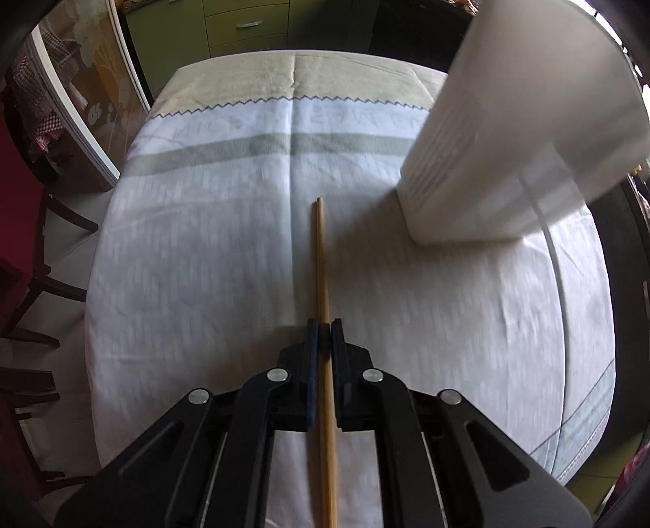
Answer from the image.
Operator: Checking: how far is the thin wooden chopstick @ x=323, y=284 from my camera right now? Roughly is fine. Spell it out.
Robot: one hundred thirty-seven millimetres
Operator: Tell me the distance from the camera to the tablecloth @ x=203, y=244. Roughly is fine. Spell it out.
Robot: one hundred thirty-seven millimetres
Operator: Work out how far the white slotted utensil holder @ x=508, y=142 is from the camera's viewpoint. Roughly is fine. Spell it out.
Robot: sixty-one millimetres
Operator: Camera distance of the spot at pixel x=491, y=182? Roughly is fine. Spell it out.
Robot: eighty millimetres
